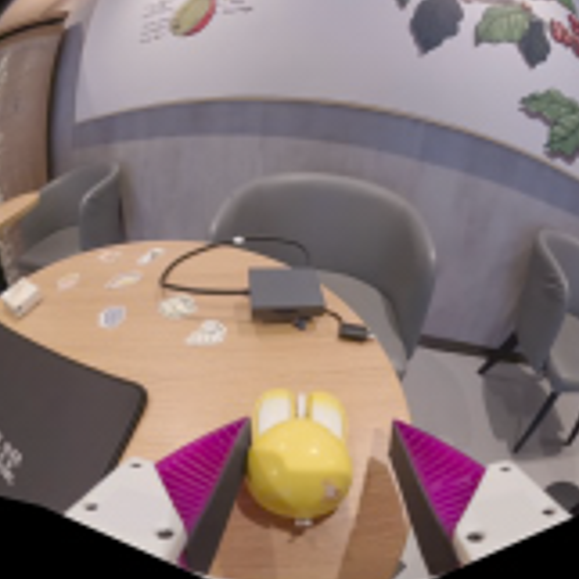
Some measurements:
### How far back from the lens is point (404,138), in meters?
Approx. 1.025 meters

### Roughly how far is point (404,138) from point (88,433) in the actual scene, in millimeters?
Approx. 1223 millimeters

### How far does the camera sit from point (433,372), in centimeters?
Approx. 133.1 centimeters

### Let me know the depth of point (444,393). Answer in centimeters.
Approx. 121.7 centimeters

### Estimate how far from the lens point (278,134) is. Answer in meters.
Approx. 1.147 meters

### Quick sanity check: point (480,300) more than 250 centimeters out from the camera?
No

